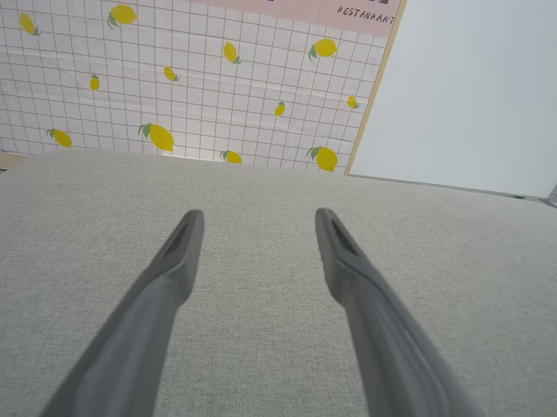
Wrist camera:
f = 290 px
Estimate the camera's range to the surface at (69, 391). Measure in m. Number only. Answer: 0.048
Estimate the distance from the camera to the surface at (375, 161). Measure in m. Number only. Answer: 1.269
am i right that the surface at (510, 358) is further from camera than the surface at (270, 196) Answer: no
